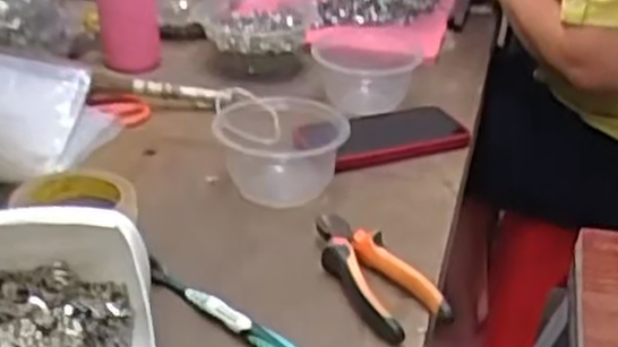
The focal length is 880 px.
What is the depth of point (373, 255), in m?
0.663
